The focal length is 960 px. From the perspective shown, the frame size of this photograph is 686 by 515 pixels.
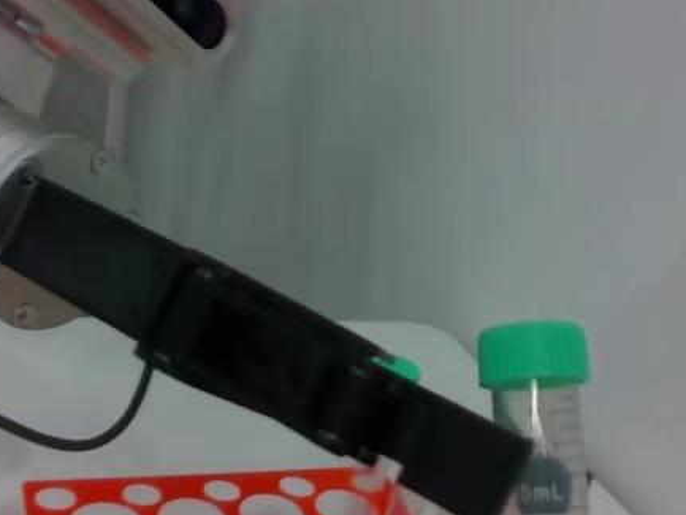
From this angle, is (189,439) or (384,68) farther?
(384,68)

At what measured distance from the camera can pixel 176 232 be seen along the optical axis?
53.54 inches

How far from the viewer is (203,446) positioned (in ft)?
1.778

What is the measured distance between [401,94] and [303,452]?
1.262 ft

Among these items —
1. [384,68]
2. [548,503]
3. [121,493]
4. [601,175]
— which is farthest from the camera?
[384,68]

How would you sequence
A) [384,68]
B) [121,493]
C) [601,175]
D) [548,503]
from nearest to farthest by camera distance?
[548,503]
[121,493]
[601,175]
[384,68]

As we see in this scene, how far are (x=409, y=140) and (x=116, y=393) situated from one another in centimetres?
36.9

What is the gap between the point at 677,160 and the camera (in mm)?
573

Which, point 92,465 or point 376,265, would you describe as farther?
point 376,265

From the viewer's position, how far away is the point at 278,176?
106.1cm

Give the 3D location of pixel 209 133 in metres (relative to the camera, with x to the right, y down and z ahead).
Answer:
(-0.174, -0.161, 1.250)

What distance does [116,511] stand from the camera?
18.58 inches

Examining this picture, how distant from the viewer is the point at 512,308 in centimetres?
70.1

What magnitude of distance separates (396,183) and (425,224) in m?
0.058

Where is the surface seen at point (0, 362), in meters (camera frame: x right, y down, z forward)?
(-0.207, 0.063, 0.576)

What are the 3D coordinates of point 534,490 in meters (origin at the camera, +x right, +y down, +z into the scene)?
(0.051, 0.062, 0.255)

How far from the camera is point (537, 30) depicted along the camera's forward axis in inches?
26.87

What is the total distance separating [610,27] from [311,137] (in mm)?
420

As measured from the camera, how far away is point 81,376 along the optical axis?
58.3cm

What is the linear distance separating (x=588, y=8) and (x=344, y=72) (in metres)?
0.332

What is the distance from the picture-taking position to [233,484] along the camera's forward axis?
0.432 m
